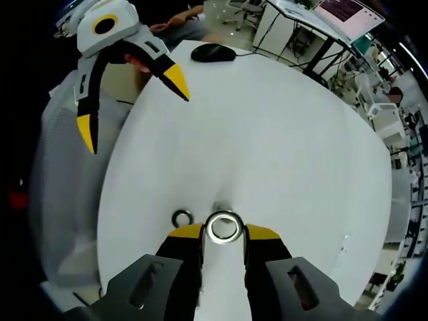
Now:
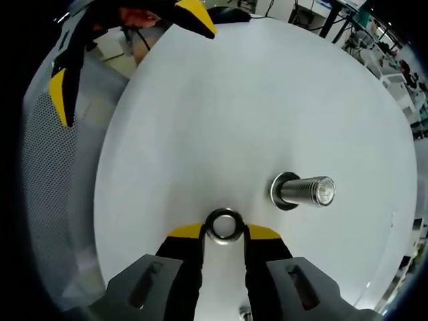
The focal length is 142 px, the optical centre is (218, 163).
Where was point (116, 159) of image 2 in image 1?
[120, 175]
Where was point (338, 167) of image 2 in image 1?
[272, 198]
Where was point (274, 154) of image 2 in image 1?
[219, 186]
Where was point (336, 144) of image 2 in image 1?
[273, 182]
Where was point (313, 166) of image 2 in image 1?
[248, 196]
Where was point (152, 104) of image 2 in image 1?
[146, 140]
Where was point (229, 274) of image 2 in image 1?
hidden
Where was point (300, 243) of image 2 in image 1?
[234, 244]
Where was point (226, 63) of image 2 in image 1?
[201, 112]
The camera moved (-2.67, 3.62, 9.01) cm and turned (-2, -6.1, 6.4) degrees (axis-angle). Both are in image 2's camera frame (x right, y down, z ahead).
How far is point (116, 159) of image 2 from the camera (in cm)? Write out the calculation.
In image 1: (120, 175)
Lens distortion: too large to triangulate
Estimated depth: about 13.9 cm
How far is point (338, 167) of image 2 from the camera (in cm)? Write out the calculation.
In image 1: (272, 198)
Lens distortion: too large to triangulate
Estimated depth: about 13.0 cm
